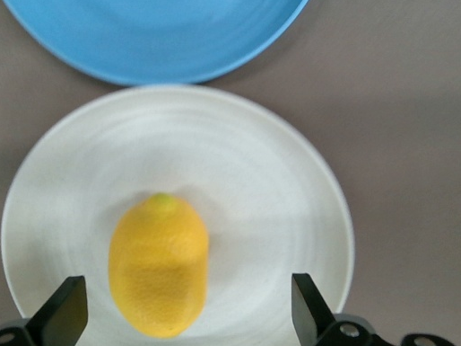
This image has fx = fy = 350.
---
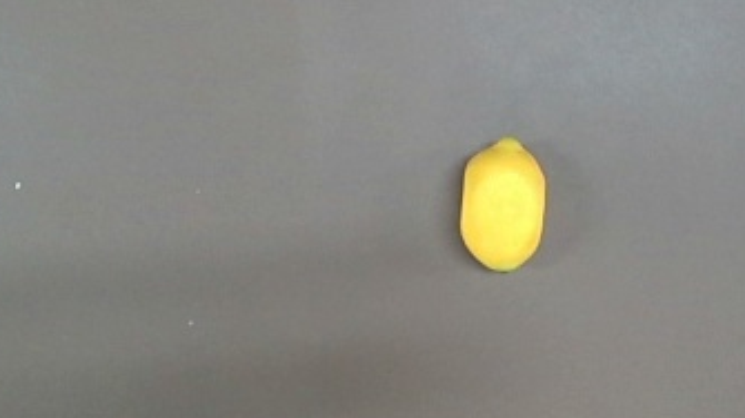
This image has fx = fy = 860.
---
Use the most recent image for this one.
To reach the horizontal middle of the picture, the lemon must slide left.
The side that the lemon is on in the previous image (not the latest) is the left.
